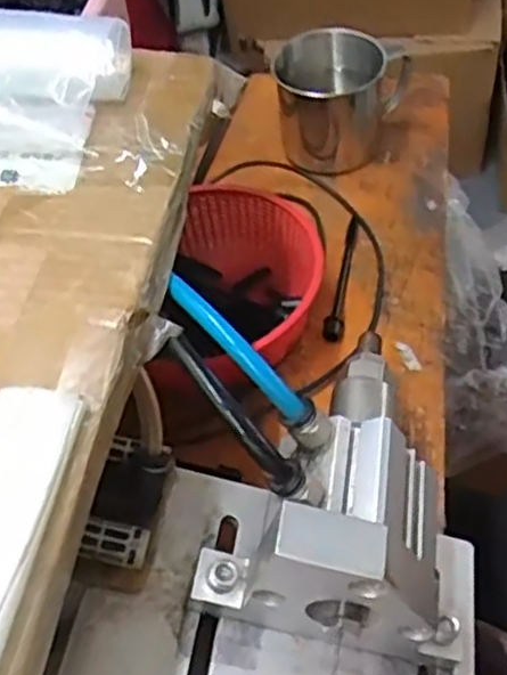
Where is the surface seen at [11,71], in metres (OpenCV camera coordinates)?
(-0.104, -0.115, 0.340)

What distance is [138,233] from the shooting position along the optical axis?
0.982 ft

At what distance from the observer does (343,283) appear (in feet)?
1.528

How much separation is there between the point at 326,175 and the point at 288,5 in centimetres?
109.9

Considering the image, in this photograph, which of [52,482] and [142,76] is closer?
[52,482]

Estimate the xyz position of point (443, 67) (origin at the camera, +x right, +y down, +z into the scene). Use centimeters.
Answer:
(34.1, -48.3, 136.9)

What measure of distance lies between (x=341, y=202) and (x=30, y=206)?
24.6 centimetres

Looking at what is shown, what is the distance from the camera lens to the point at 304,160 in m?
0.529

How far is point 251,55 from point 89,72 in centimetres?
157.7

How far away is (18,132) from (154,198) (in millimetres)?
70

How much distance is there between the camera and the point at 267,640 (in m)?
0.302

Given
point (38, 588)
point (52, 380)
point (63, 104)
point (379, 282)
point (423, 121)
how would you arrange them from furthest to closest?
point (423, 121)
point (379, 282)
point (63, 104)
point (52, 380)
point (38, 588)

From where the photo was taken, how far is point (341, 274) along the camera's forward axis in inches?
18.58

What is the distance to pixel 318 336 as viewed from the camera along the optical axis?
439 millimetres

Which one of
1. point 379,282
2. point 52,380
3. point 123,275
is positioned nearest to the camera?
point 52,380

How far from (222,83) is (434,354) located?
0.182 metres

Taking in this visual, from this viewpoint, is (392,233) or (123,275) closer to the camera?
(123,275)

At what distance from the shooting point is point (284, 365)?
1.399ft

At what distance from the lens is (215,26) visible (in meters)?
1.902

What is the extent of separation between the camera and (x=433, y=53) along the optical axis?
1.371 metres

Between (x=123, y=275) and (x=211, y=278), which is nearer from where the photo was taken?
(x=123, y=275)

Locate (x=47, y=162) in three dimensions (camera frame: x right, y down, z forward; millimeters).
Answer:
(-86, -73, 327)

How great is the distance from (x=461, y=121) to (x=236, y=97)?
3.962 ft
